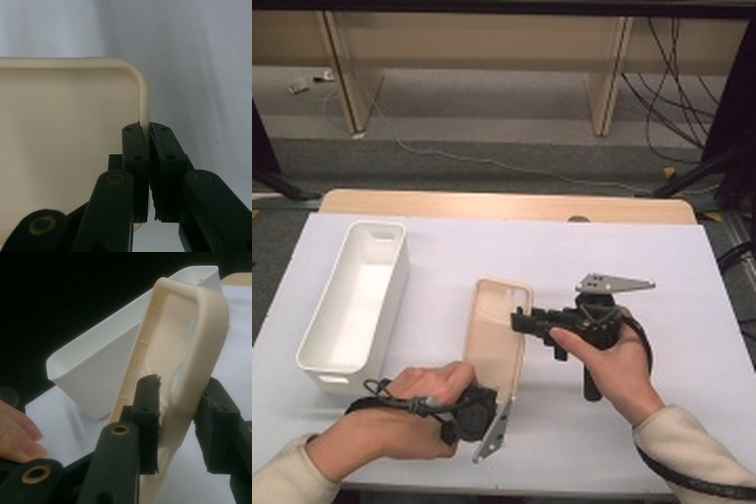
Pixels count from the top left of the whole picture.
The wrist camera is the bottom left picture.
[request] Estimate, in the real 3D scene, the distance from the case at (91,373) to pixel (219,429). (Unit: cm) Round it.
[reply] ~24 cm
[request] Is the camera more than 10 cm away from pixel (219,429)?
[reply] no
[request] Is distance camera to the case at (91,373) smaller than 20 cm?
[reply] no
[request] From where this photo was taken, how far away is pixel (20,463)? (Unit: cm) Round it.
[reply] ~15 cm
[request] Given pixel (3,453) and pixel (243,351), return the one closer to the camera.
[reply] pixel (3,453)
[request] How far is pixel (59,340) from me, looking through this camera? (Unit: cm) Round it.
[reply] ~85 cm
[request] Farther one, pixel (152,449) or pixel (80,420)?
[reply] pixel (80,420)
